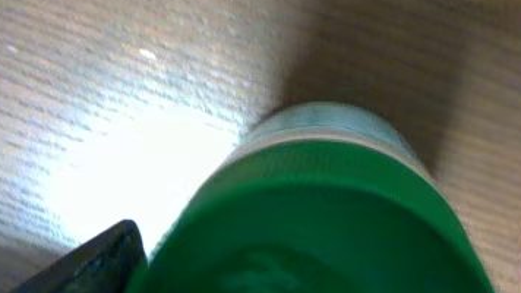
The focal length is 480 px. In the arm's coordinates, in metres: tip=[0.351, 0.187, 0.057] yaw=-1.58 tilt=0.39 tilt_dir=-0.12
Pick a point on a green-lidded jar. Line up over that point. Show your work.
Green-lidded jar: at (316, 258)
Where the gripper would land: (318, 182)
Error right in the image ≈ -0.002 m
Error up in the image ≈ 0.008 m (measured in the arm's xy plane; from this camera angle, the point appears below the landing spot)
Image right, in the arm's axes = (cos(yaw), sin(yaw)) = (cos(-1.58), sin(-1.58)) = (-0.009, -1.000)
Image up, in the arm's axes = (-sin(yaw), cos(yaw)) = (1.000, -0.009)
Move = error right × image right + error up × image up = -0.002 × (-0.009, -1.000) + 0.008 × (1.000, -0.009) = (0.008, 0.002) m
New position = tip + move = (0.351, 0.187) + (0.008, 0.002) = (0.359, 0.189) m
Distance to move = √(0.008² + 0.002²) = 0.008 m
Lined up before moving (within 0.02 m)? 0.008 < 0.02, so yes
